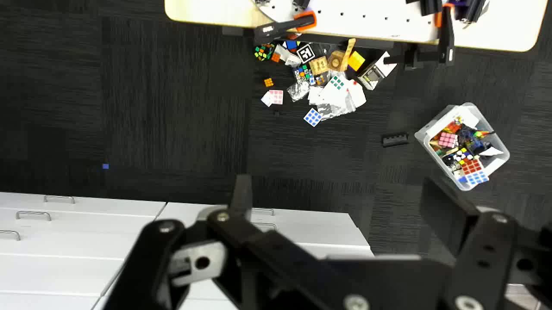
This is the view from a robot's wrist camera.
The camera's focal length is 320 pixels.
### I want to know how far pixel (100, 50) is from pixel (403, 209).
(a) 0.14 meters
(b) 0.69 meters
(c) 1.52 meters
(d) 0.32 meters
c

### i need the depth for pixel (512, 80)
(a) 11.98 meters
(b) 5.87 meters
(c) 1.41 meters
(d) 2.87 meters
c

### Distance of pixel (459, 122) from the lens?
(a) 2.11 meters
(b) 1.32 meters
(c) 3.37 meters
b

